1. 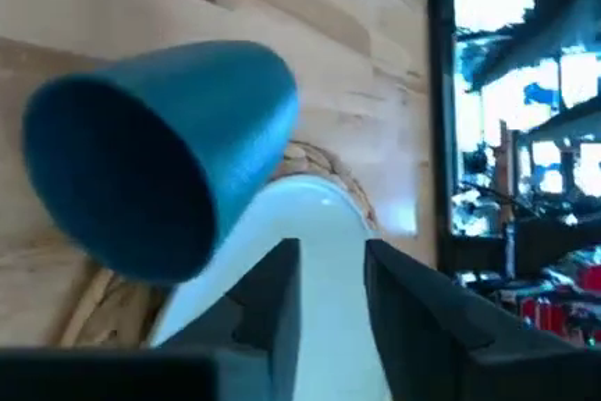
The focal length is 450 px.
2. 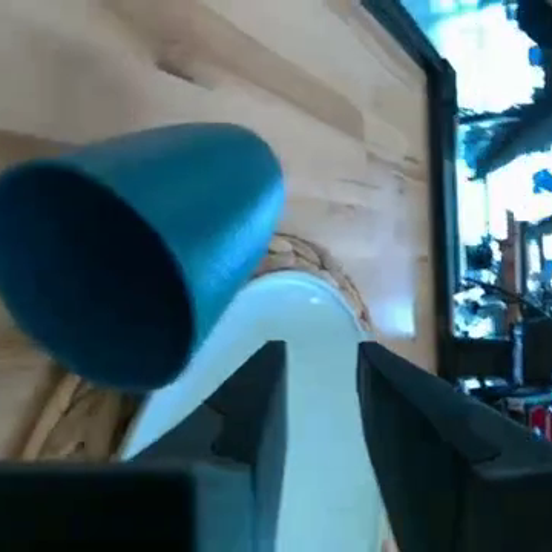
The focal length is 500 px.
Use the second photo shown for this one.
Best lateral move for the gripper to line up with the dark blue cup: left.
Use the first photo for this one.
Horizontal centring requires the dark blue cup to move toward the right.
